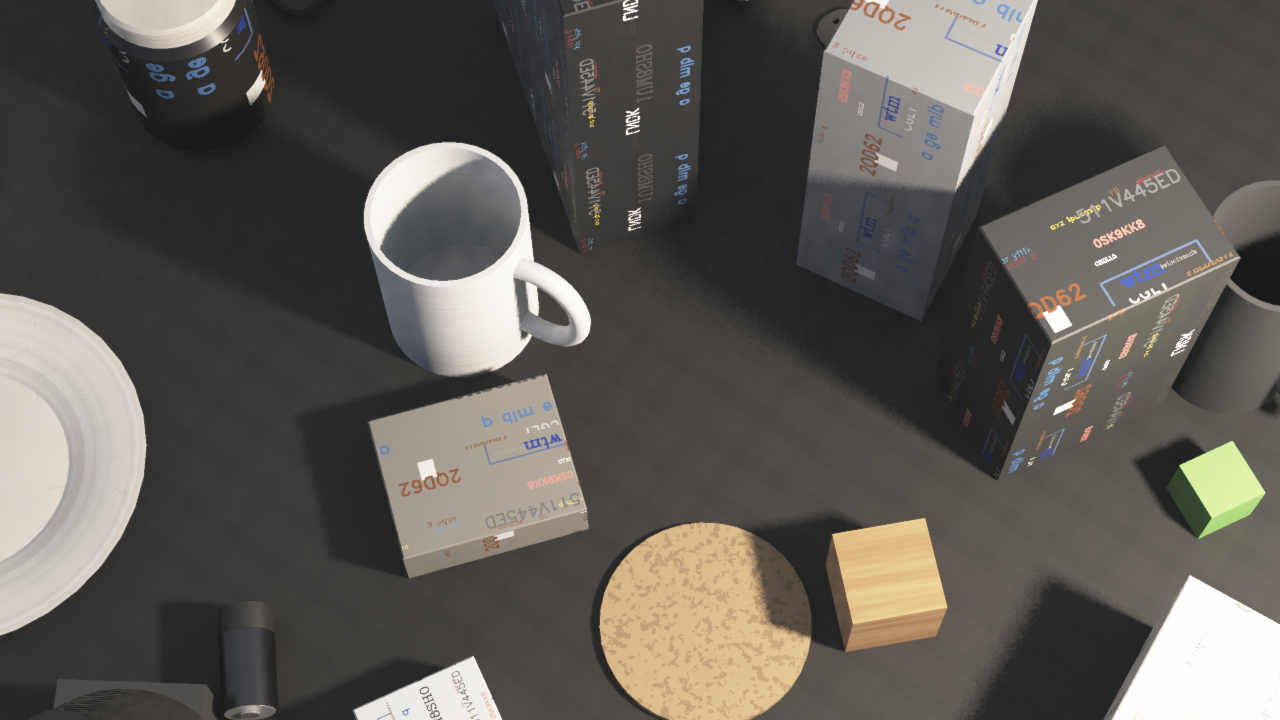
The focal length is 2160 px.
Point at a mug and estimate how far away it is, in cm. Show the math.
Pixel: (457, 237)
Edges: (379, 283), (530, 235)
Span in the image = √((530 − 379)² + (283 − 235)²) = 158 px
Physical span ≈ 7.5 cm
Depth = focal length × physical span ÷ span in the image = 2160 × 7.5 ÷ 158 = 102.5 cm
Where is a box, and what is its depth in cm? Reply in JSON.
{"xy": [1081, 310], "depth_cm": 91.1}
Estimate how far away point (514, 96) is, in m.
1.141
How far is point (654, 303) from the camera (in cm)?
109.0
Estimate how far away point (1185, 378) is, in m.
1.050
